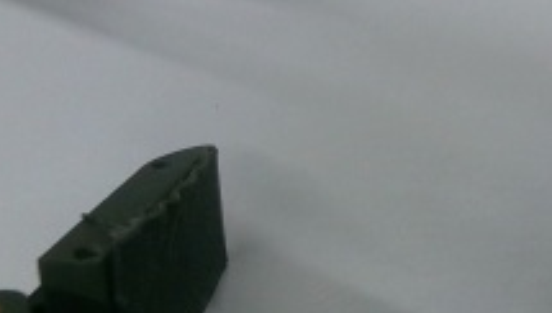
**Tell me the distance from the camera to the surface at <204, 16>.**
~13.4 cm

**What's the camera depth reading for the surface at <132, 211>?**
~7.2 cm

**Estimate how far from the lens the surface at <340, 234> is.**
~10.7 cm

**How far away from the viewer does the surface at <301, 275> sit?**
~10.5 cm

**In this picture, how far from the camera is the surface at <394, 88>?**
~11.8 cm

